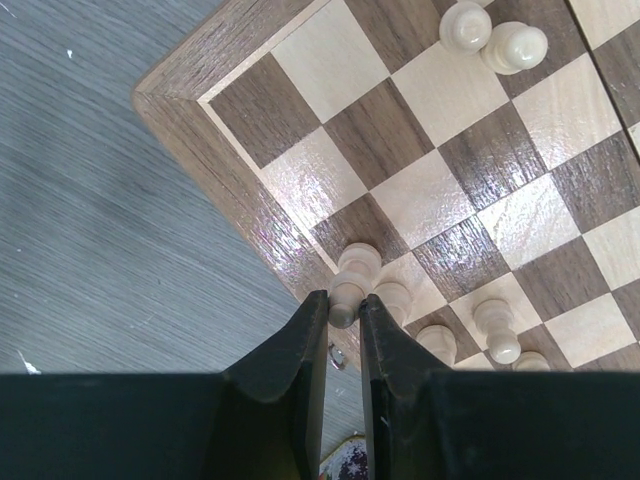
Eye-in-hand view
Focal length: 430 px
Q1. How far is the surface at (123, 121) to the surface at (390, 352)? (in meters) Reply in plain English.
A1. The segment joining the surface at (123, 121) and the surface at (390, 352) has a length of 0.167 meters.

Q2. How far is the surface at (289, 331) to the surface at (243, 48)? (in meters) Reply in plain English.
A2. The segment joining the surface at (289, 331) and the surface at (243, 48) has a length of 0.103 meters.

Q3. How far is the surface at (134, 32) to the surface at (160, 388)? (in meters) Reply in plain English.
A3. The segment joining the surface at (134, 32) and the surface at (160, 388) has a length of 0.185 meters.

